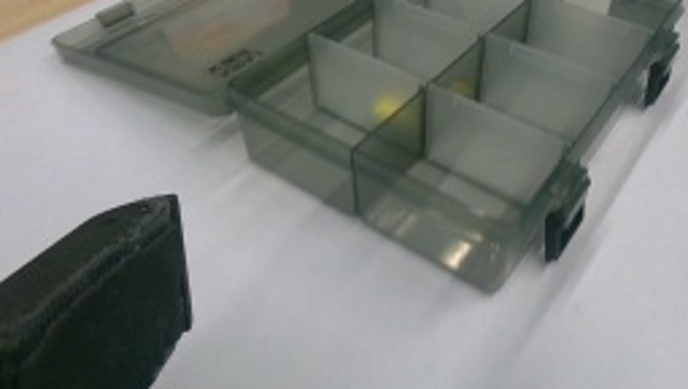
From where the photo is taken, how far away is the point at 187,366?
0.677ft

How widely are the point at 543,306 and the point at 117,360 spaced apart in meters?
0.171

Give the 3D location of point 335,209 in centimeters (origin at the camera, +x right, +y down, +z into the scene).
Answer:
(-0.3, 0.6, 24.9)

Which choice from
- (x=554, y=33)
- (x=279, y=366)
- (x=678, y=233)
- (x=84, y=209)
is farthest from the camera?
(x=554, y=33)

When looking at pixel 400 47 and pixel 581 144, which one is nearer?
pixel 581 144

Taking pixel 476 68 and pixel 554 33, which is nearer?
pixel 476 68

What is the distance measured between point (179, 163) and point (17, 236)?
67 mm

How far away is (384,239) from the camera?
0.236 meters

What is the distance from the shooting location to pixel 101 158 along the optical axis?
10.98 inches

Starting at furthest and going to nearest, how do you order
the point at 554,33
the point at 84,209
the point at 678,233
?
the point at 554,33 → the point at 84,209 → the point at 678,233

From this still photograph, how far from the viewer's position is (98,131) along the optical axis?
29.2cm

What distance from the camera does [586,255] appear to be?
0.736 feet

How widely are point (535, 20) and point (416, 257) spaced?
14.7cm

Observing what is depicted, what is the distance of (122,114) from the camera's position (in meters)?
0.299

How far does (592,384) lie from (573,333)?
0.064ft

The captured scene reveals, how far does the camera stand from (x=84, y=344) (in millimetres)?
67

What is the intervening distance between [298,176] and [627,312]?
0.464ft

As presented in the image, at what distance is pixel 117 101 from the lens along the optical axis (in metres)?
0.306

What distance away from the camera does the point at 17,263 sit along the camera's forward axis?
241 mm

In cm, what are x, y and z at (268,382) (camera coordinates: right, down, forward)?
(-2.4, 6.2, 20.0)

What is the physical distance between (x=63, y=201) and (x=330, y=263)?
0.119 metres

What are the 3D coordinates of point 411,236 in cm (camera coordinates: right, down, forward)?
(2.7, 1.6, 22.9)
